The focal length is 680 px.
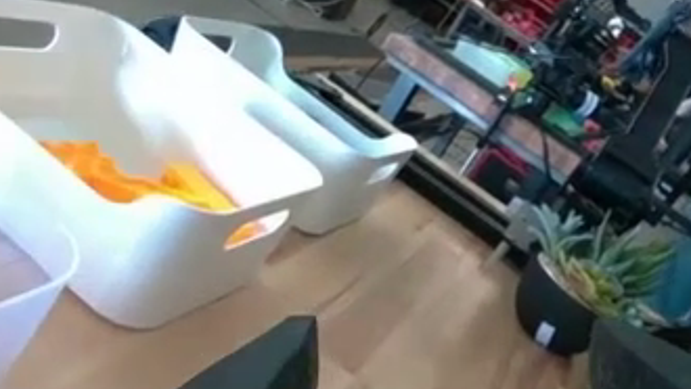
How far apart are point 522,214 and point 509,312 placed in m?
0.201

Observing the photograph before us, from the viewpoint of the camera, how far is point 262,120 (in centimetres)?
51.2

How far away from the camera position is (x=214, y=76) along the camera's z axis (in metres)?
0.525

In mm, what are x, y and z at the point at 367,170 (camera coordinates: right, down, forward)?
(18, -17, 509)

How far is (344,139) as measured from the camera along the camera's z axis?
0.634 m

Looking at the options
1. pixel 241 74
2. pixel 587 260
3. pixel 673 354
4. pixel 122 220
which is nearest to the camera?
pixel 673 354

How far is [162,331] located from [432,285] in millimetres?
274

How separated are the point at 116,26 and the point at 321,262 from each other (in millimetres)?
208

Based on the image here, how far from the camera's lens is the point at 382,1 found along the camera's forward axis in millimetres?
5135

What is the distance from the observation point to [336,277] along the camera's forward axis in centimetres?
48.9

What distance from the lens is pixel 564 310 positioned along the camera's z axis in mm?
553

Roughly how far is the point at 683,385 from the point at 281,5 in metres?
5.025

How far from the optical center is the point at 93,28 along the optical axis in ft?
1.483

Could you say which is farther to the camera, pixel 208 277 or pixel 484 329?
pixel 484 329

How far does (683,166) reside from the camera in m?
0.634

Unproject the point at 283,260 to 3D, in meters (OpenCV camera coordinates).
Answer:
(-0.042, 0.046, 0.473)

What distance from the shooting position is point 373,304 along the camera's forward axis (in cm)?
48.5

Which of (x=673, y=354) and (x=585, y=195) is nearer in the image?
(x=673, y=354)

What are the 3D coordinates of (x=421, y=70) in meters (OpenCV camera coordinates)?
(0.201, -0.320, 1.764)

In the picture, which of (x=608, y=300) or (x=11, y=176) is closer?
(x=11, y=176)

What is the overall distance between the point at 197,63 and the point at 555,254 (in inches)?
13.18

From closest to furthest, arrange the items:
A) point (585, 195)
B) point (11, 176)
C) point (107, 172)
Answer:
point (11, 176) → point (107, 172) → point (585, 195)
